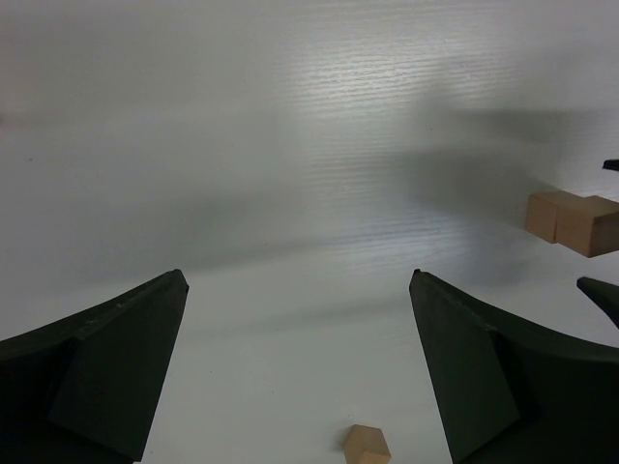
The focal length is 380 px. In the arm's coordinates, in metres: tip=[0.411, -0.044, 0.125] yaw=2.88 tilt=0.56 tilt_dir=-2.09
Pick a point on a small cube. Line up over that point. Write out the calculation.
Small cube: at (368, 445)
Where the gripper would land: (274, 204)
Gap right in the image ≈ 0.074 m
Gap up in the image ≈ -0.223 m
Image right, in the arm's axes = (cos(yaw), sin(yaw)) = (cos(2.88), sin(2.88)) = (-0.966, 0.259)
Image up, in the arm's axes = (-sin(yaw), cos(yaw)) = (-0.259, -0.966)
Move = gap right · image right + gap up · image up = 0.074 · (-0.966, 0.259) + (-0.223) · (-0.259, -0.966) = (-0.014, 0.235) m
Goal = tip + move = (0.411, -0.044) + (-0.014, 0.235) = (0.397, 0.191) m
Length of the move = √((-0.014)² + 0.235²) = 0.235 m
Lined up already (within 0.02 m)? 0.235 ≥ 0.02, so no
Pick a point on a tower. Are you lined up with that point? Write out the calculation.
Tower: at (571, 220)
Where the gripper would land: (274, 204)
Gap right in the image ≈ 0.197 m
Gap up in the image ≈ -0.010 m
Image right, in the arm's axes = (cos(yaw), sin(yaw)) = (cos(2.88), sin(2.88)) = (-0.966, 0.259)
Image up, in the arm's axes = (-sin(yaw), cos(yaw)) = (-0.259, -0.966)
Move = gap right · image right + gap up · image up = 0.197 · (-0.966, 0.259) + (-0.010) · (-0.259, -0.966) = (-0.188, 0.061) m
Goal = tip + move = (0.411, -0.044) + (-0.188, 0.061) = (0.223, 0.017) m
Length of the move = √((-0.188)² + 0.061²) = 0.198 m
Lined up (within 0.02 m)? 0.198 ≥ 0.02, so no
